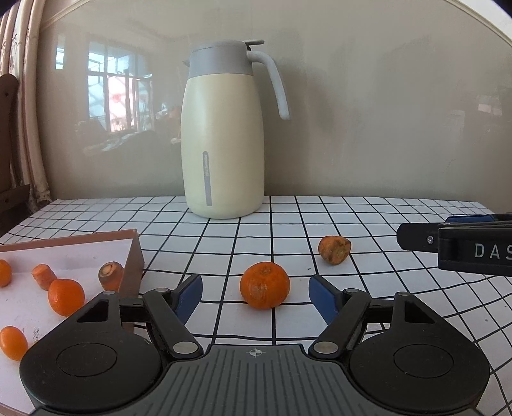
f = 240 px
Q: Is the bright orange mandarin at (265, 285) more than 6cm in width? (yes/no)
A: No.
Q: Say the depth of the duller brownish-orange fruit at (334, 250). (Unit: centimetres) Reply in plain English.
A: Its depth is about 24.1cm.
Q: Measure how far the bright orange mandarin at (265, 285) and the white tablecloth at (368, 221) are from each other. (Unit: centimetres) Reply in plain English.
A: Around 24.3cm.
